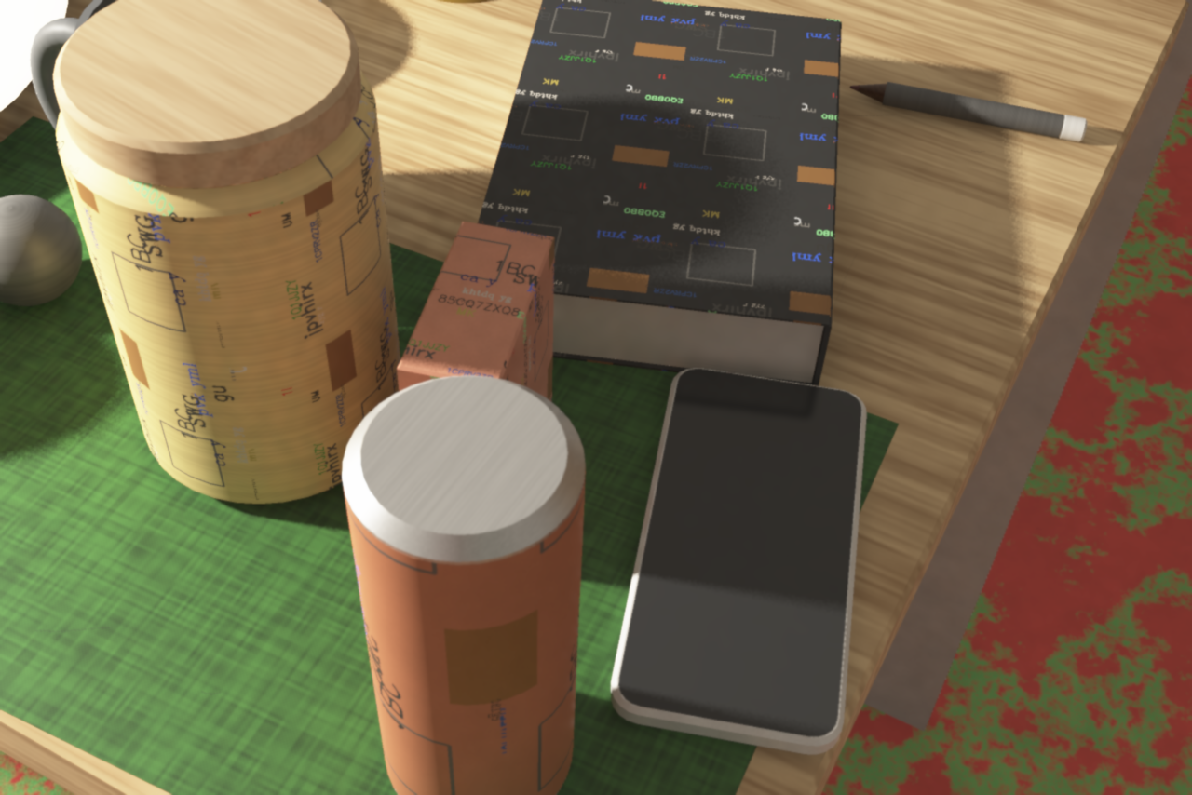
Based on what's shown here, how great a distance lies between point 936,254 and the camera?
1.848 feet

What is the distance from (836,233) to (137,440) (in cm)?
27.6

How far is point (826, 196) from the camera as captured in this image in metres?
0.533

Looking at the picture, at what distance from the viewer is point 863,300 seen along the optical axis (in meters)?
0.544

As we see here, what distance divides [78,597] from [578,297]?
0.620 ft

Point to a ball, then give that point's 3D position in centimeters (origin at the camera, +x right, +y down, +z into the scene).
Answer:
(36, 250), at (-19.5, -5.1, 50.0)

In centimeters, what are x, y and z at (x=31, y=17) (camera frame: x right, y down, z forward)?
(-24.3, -16.4, 61.8)

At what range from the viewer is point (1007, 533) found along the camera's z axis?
1650 mm

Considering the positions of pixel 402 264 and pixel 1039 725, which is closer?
pixel 402 264

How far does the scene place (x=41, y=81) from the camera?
1.712 feet

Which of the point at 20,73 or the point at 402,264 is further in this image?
the point at 20,73

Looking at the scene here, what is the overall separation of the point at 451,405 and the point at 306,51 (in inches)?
4.97

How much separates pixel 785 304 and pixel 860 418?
0.153ft

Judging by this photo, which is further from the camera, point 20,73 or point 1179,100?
point 1179,100

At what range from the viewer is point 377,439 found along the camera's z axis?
1.029 ft

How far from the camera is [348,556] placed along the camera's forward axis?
0.456m

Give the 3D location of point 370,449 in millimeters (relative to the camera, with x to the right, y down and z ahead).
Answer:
(-49, 11, 312)

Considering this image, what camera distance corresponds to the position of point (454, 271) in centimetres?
42.3

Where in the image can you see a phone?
(746, 564)
